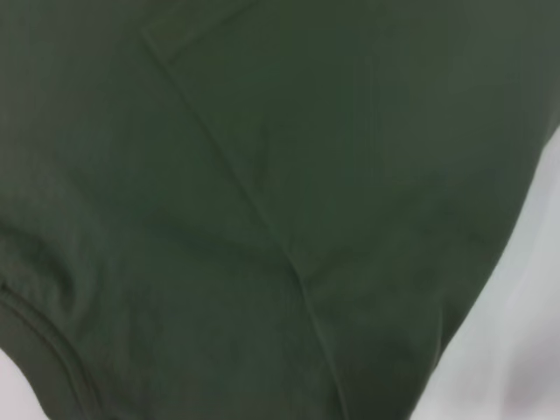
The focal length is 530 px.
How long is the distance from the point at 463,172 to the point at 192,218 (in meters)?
0.13

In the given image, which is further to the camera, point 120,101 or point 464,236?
point 120,101

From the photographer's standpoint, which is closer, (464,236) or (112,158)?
(464,236)

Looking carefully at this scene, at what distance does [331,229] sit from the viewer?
243mm

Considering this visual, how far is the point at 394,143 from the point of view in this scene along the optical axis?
0.24 m

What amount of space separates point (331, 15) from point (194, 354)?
6.85 inches

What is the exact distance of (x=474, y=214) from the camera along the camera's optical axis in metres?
0.23

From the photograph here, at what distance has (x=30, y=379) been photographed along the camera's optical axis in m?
0.28

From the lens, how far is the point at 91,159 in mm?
279

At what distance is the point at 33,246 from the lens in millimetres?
284

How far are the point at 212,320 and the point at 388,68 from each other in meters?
0.14

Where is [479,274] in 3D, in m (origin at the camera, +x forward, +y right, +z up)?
(0.232, 0.084, -0.027)

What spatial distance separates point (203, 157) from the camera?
26.3cm

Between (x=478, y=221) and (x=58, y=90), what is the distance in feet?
0.73

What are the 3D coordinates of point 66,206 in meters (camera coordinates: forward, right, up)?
(0.281, -0.115, 0.002)

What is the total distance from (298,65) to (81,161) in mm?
125

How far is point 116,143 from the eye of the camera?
0.28 metres

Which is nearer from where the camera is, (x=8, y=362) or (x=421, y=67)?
(x=421, y=67)

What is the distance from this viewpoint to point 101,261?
0.27m

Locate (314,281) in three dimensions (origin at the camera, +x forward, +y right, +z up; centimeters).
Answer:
(24.4, 1.3, -3.2)

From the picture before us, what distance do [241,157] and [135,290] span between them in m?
0.09
